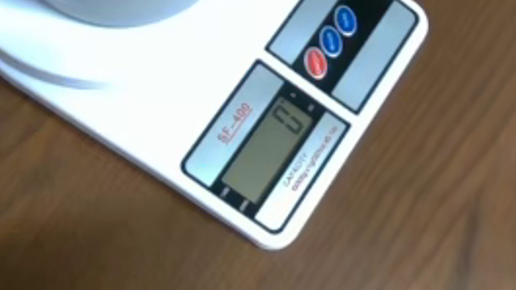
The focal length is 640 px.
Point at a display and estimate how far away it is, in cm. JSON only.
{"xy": [281, 129], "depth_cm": 30.3}
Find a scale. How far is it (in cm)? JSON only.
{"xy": [230, 94], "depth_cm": 29.9}
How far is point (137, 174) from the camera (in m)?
0.31
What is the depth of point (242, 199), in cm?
29.3
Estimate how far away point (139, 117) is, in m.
0.29
